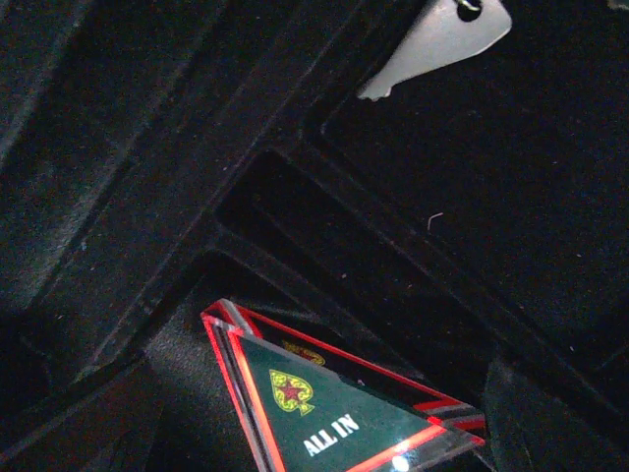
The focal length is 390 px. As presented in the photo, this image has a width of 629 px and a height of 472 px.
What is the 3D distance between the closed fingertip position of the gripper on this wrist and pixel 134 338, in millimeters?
55

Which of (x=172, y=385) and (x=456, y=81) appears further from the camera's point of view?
(x=172, y=385)

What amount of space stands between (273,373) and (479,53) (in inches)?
3.47

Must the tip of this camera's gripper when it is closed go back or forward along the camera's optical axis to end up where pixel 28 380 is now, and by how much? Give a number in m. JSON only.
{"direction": "forward", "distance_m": 0.022}

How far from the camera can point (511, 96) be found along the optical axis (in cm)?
8.5

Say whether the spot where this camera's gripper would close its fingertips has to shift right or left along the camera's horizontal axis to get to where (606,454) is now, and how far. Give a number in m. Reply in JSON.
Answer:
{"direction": "right", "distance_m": 0.040}

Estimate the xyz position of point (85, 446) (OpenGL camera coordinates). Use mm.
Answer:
(-40, -37, -67)

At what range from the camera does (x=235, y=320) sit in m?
0.10

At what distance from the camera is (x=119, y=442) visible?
3.16 inches

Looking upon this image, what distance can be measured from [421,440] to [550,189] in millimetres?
65

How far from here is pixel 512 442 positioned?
0.262 ft

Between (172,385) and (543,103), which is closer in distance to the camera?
(543,103)

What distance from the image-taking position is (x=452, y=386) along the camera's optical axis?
0.307 feet

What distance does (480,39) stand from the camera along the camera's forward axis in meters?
0.08

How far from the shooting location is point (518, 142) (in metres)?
0.09

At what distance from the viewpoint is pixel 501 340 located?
0.299 feet

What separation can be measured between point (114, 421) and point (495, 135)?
10.2 cm

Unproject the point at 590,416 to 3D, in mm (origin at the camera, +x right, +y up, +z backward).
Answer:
(44, -29, -61)

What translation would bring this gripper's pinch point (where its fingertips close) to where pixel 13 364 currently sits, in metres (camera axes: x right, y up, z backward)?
(-0.094, -0.006, -0.021)

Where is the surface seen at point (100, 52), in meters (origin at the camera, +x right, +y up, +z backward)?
(-0.053, 0.045, -0.094)

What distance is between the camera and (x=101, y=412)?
70mm

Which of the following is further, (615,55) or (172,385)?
(172,385)

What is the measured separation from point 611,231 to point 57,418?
118 millimetres

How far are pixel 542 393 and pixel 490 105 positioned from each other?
0.06m

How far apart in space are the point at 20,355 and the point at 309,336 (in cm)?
9.3
